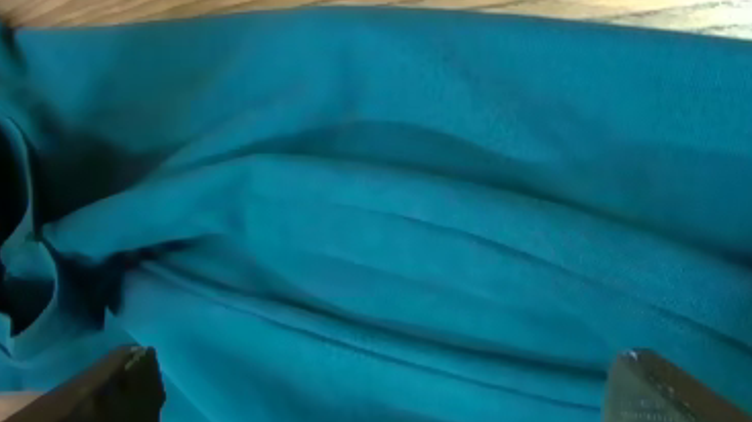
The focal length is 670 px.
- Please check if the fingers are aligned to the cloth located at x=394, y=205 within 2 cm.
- No.
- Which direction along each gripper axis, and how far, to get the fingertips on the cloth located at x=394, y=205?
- Right by 0.4 cm, down by 5.5 cm, forward by 14.4 cm.
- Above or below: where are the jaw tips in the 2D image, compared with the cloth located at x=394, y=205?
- Below.
